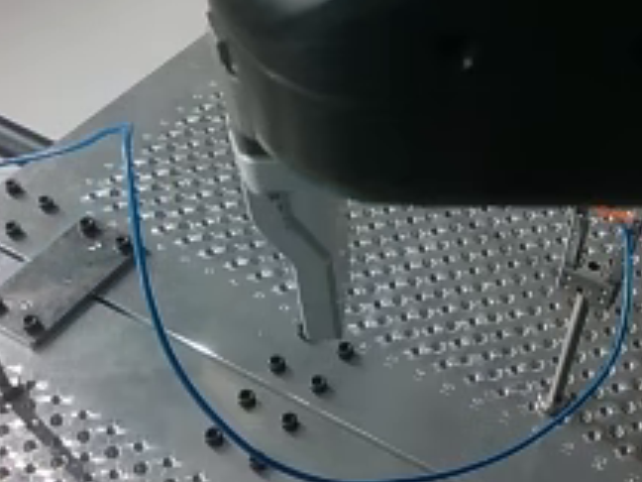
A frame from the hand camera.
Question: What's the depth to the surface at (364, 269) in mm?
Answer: Around 610 millimeters

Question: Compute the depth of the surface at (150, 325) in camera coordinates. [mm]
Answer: Around 581 millimeters

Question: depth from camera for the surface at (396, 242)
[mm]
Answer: Around 627 millimeters

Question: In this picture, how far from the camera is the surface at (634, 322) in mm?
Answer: Around 572 millimeters

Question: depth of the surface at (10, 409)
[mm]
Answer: Around 540 millimeters

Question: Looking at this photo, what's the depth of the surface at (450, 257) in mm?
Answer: Around 616 millimeters

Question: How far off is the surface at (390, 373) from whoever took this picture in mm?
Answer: Around 550 millimeters

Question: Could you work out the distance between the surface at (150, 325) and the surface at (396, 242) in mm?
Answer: Around 173 millimeters

